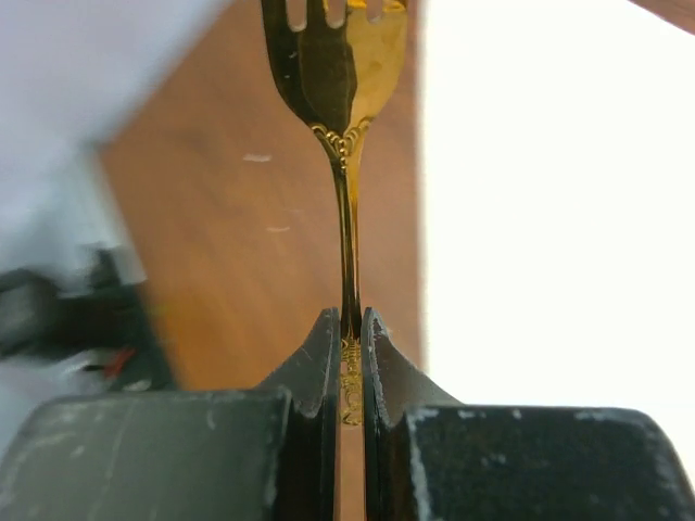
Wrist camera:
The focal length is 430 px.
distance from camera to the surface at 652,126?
The surface at 652,126 appears at a camera distance of 295 millimeters.
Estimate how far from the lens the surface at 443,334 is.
In camera coordinates, the surface at 443,334 has a depth of 342 millimeters.
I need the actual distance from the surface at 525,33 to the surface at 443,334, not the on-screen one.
The vector from the surface at 525,33 to the surface at 443,334 has a length of 254 millimeters.
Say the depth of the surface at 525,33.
Relative to the camera, the surface at 525,33 sits at a depth of 345 millimeters.
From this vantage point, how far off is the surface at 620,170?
The z-distance from the camera to the surface at 620,170 is 300 millimeters.
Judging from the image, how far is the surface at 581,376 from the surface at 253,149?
The real-world distance between the surface at 581,376 and the surface at 253,149 is approximately 377 millimeters.
